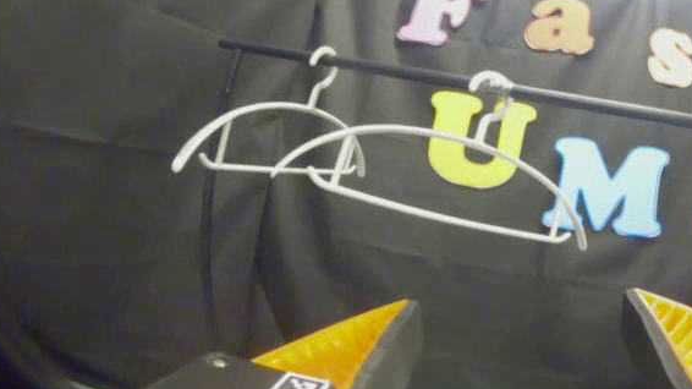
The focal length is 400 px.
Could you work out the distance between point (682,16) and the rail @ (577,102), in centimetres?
114.5 cm
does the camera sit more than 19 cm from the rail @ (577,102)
yes
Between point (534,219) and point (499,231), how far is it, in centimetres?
69.1 cm
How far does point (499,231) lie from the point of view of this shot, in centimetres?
44.9 cm
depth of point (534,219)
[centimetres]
104.1 cm
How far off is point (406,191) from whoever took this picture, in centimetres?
121.6 cm
